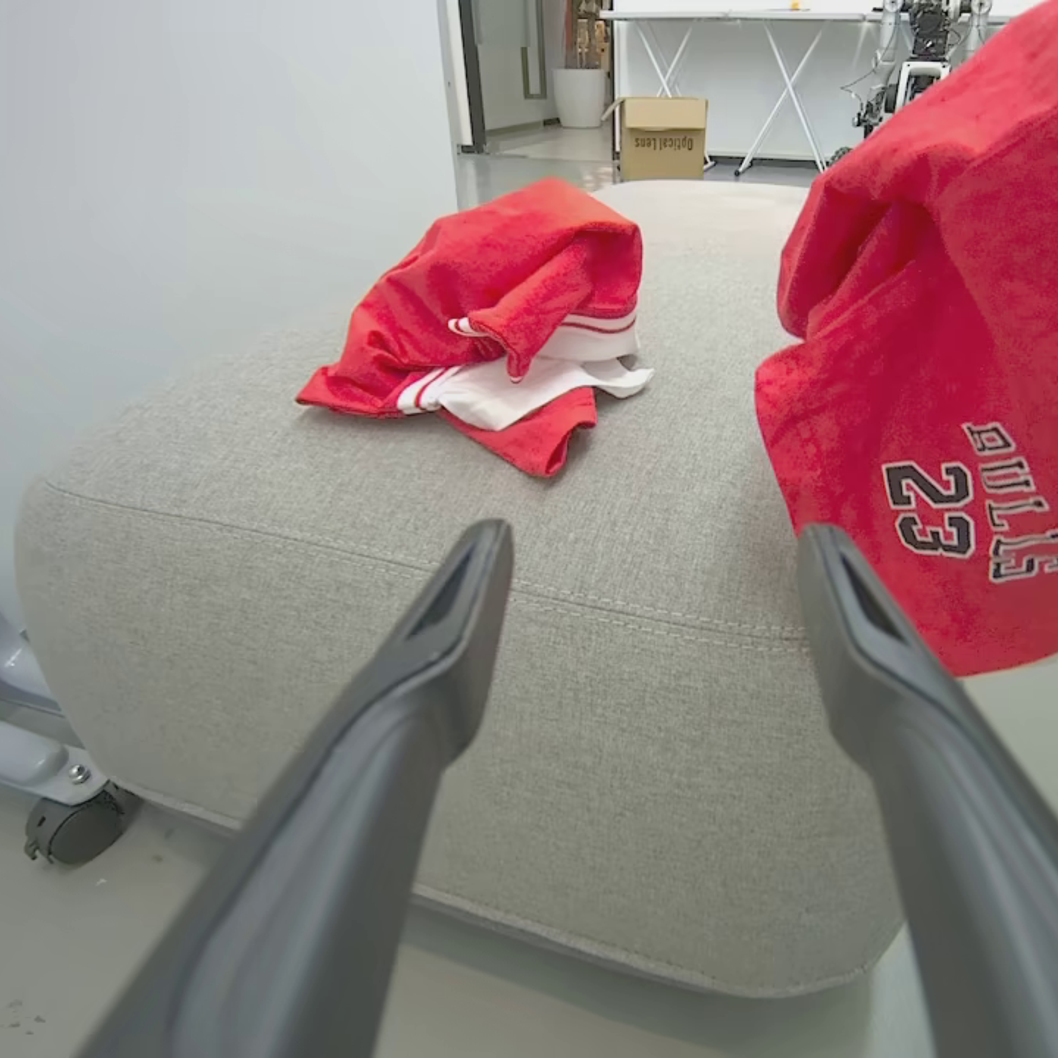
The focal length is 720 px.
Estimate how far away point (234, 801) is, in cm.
42.9
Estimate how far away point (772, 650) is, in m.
0.297
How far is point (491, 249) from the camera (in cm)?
35.9
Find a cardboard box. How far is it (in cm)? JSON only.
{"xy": [661, 134], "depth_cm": 314.6}
